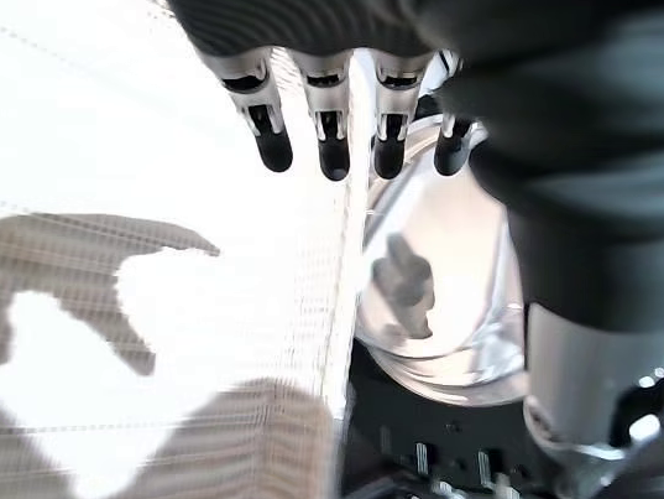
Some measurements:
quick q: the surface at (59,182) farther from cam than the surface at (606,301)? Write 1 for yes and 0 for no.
1
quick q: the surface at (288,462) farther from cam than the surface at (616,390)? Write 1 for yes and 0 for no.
1
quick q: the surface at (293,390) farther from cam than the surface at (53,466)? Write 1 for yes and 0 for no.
1
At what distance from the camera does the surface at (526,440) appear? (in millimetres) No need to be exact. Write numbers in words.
two hundred eighty-six millimetres
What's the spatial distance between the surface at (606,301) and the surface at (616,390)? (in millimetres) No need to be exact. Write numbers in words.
twenty-eight millimetres
